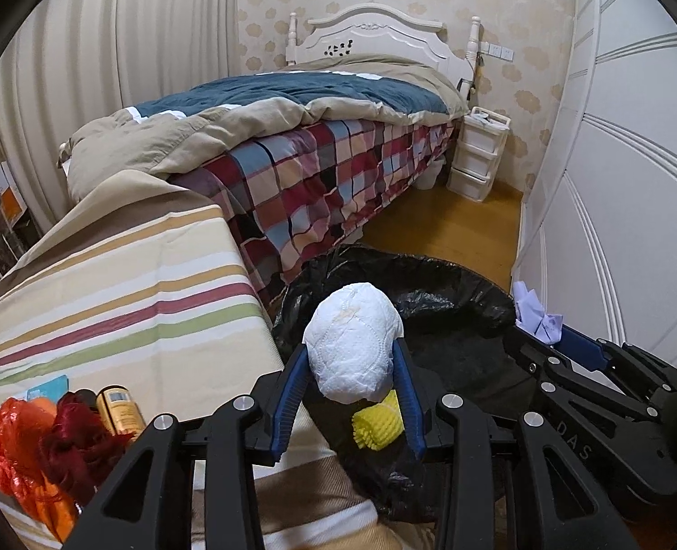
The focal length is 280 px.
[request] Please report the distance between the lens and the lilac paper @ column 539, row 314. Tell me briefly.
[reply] 14.9 centimetres.
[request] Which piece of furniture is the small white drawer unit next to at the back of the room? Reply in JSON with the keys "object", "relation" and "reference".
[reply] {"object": "small white drawer unit", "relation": "next to", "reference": "bed"}
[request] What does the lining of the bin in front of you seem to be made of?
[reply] Thin black plastic
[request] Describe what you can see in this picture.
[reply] In a bedroom with a white-framed bed at the back, a black gripper with blue finger pads holds a crumpled white bundle over an open bin, beside a striped cloth with a few colourful items on it.
